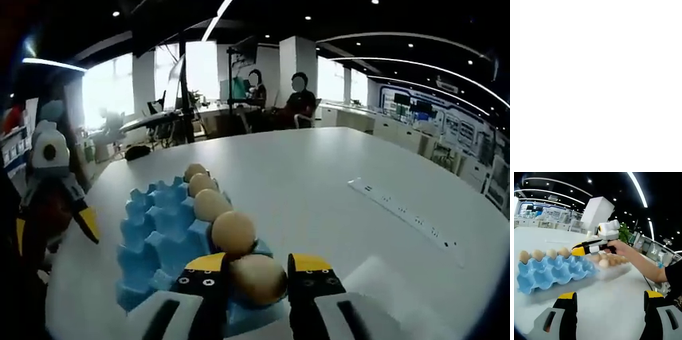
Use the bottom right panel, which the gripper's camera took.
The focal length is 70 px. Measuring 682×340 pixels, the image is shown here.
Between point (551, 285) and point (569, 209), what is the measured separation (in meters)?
7.091

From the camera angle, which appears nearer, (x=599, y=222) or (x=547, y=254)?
(x=547, y=254)

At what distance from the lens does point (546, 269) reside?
0.143m

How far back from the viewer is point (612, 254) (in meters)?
0.398

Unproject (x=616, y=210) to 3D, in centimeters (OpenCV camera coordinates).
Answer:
(103.0, -289.7, 395.4)

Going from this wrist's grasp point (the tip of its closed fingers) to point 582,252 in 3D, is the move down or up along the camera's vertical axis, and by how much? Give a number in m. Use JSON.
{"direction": "up", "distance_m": 0.066}

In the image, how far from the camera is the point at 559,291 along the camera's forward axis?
0.471ft

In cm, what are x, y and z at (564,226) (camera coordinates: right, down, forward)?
(-124.9, -105.0, 237.3)

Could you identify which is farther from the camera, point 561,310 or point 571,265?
point 571,265

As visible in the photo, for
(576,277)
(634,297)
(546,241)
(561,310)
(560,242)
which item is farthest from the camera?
(560,242)

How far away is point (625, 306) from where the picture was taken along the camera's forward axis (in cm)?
15.6

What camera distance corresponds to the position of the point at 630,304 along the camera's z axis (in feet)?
0.546

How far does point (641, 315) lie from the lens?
0.126 meters

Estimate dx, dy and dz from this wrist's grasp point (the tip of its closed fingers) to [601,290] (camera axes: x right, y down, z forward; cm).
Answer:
(-0.8, 4.6, 7.4)

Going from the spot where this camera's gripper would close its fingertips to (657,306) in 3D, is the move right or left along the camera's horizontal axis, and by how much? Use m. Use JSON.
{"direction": "right", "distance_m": 0.047}

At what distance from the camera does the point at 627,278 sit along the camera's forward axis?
0.303m

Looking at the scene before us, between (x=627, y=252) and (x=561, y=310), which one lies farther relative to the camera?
(x=627, y=252)

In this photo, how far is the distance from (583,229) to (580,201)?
2905 millimetres

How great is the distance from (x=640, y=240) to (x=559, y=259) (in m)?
6.508

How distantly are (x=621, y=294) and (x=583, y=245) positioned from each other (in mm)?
231

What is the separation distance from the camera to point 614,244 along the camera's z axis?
277mm

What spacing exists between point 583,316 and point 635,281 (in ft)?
0.926

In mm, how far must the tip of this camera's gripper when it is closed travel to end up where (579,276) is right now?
82

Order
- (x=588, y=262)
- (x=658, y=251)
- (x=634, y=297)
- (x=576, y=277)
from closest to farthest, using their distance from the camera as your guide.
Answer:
(x=576, y=277)
(x=634, y=297)
(x=588, y=262)
(x=658, y=251)

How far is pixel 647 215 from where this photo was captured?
9.427ft

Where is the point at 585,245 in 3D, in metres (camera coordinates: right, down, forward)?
(-0.044, -0.037, 0.265)

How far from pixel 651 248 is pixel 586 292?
6688 mm
